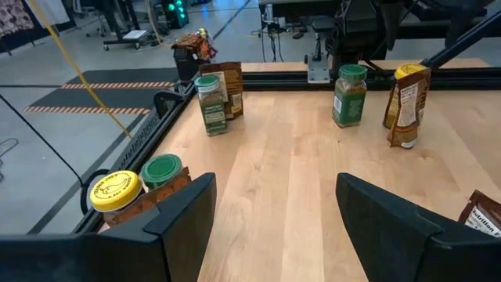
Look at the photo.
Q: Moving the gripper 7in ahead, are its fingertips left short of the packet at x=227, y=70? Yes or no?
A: yes
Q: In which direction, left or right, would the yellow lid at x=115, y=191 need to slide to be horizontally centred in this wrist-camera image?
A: right
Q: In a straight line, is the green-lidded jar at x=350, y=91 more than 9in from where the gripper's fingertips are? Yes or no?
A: yes
